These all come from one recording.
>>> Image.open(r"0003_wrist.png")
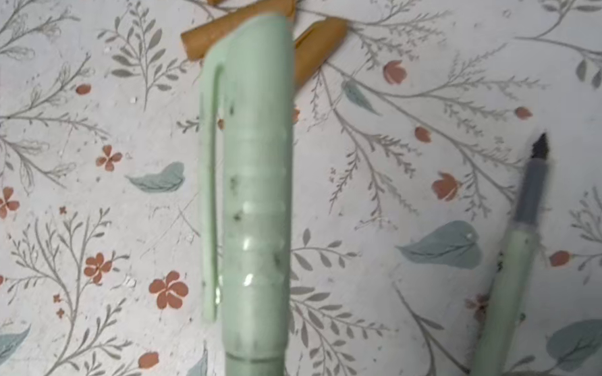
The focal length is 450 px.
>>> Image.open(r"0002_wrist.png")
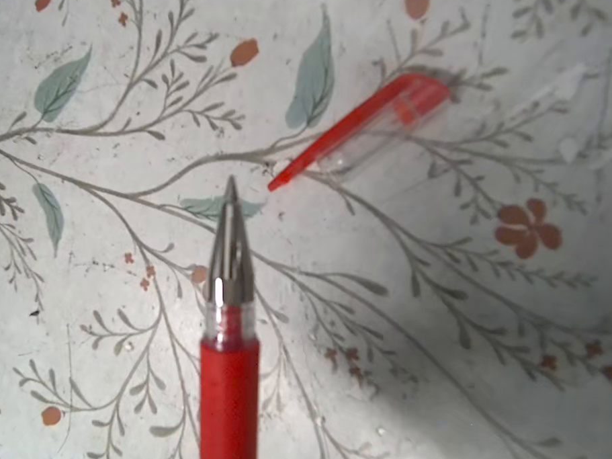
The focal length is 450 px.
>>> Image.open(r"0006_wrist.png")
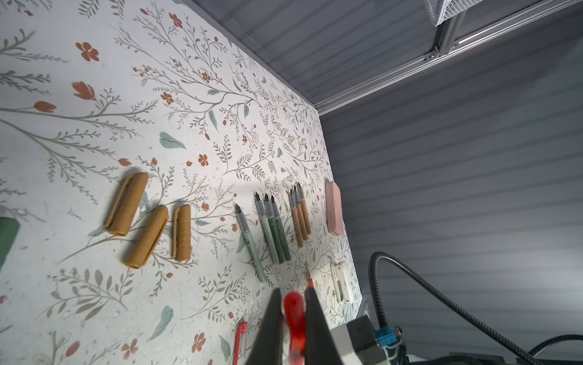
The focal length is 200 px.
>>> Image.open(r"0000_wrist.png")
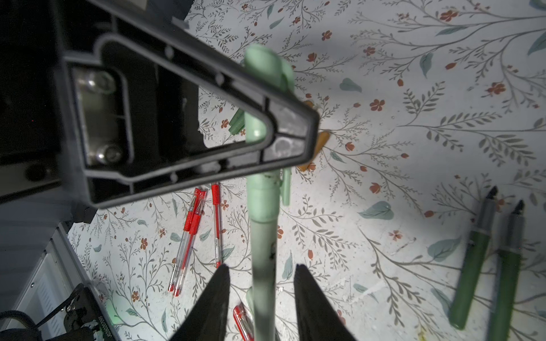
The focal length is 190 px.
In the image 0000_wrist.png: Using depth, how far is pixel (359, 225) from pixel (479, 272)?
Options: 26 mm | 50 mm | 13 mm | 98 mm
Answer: 98 mm
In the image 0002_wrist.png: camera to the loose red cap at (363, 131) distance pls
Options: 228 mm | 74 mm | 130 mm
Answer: 130 mm
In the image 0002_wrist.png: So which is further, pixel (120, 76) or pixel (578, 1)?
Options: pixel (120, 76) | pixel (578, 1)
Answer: pixel (120, 76)
